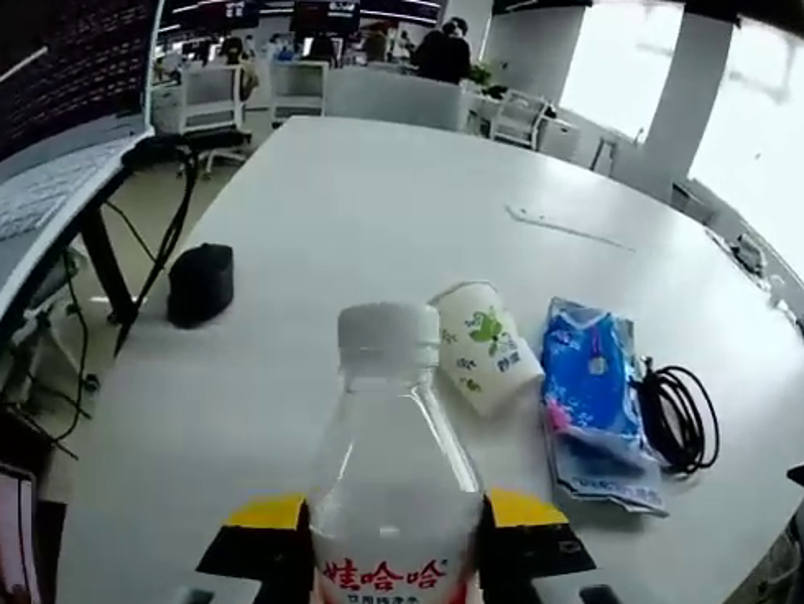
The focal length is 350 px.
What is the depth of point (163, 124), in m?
2.042
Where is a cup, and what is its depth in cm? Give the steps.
Location: (487, 356)
Endpoints: (445, 290), (510, 399)
Apparent size = sqrt((510 - 445)^2 + (399 - 290)^2) = 127 px
Real size ≈ 8.3 cm
Distance = focal length * real size / apparent size = 350 * 8.3 / 127 = 22.9 cm
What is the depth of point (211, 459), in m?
0.185
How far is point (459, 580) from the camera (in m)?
0.087
